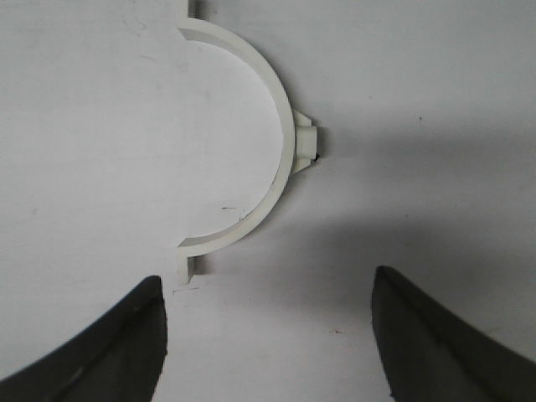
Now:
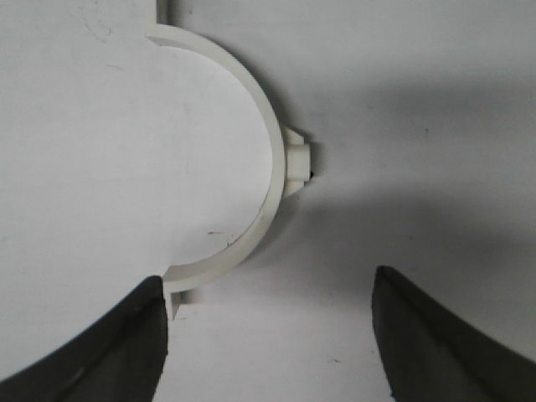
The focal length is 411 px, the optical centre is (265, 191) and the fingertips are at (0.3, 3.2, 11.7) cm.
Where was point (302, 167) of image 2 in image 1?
[310, 147]
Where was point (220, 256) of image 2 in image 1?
[232, 229]
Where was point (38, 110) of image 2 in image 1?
[74, 94]
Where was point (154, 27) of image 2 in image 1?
[186, 20]
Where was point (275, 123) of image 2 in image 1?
[287, 109]
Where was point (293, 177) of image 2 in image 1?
[301, 155]
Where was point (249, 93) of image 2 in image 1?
[264, 83]
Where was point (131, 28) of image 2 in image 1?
[163, 25]
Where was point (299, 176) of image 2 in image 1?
[307, 154]
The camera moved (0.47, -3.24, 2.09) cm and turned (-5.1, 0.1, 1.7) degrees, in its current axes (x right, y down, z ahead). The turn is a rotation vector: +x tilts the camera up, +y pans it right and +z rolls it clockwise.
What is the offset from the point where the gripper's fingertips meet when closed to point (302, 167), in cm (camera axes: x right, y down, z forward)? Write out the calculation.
Same point in image 1: (310, 147)
Lens distortion: small
Corrected for the turn = (310, 147) rotated by (5.1, -0.1, -1.7) degrees = (308, 108)
Shift in y = 108 − 167 = -59 px
Pixels from centre = 108 − 191 = -83 px
Depth = (focal length × move down − pixels from centre × move ahead) / shift = (411 × (-3.24) − (-83) × 2.09) / (-59) = (-1331.64 − (-173.47)) / (-59) = -1158.17 / (-59) = 19.6 cm
Right of the camera = (x − centre x) × depth / focal length = (302 − 265) × 19.6 / 411 = 1.8 cm
Down from the camera = (y − centre y) × depth / focal length = (167 − 191) × 19.6 / 411 = -1.1 cm
Offset = (right, down, depth) − fingertips = (1.8, -1.1, 19.6) − (0.3, 3.2, 11.7) = (1.5, -4.3, 7.9) cm
Between the fingers? no
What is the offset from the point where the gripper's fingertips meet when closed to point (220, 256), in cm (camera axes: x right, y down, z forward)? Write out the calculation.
Same point in image 1: (232, 229)
Lens distortion: small
Corrected for the turn = (232, 229) rotated by (5.1, -0.1, -1.7) degrees = (232, 193)
Shift in y = 193 − 256 = -63 px
Pixels from centre = 193 − 191 = 2 px
Depth = (focal length × move down − pixels from centre × move ahead) / shift = (411 × (-3.24) − 2 × 2.09) / (-63) = (-1331.64 − 4.18) / (-63) = -1335.82 / (-63) = 21.2 cm
Right of the camera = (x − centre x) × depth / focal length = (220 − 265) × 21.2 / 411 = -2.3 cm
Down from the camera = (y − centre y) × depth / focal length = (256 − 191) × 21.2 / 411 = 3.4 cm
Offset = (right, down, depth) − fingertips = (-2.3, 3.4, 21.2) − (0.3, 3.2, 11.7) = (-2.6, 0.2, 9.5) cm
Between the fingers? no
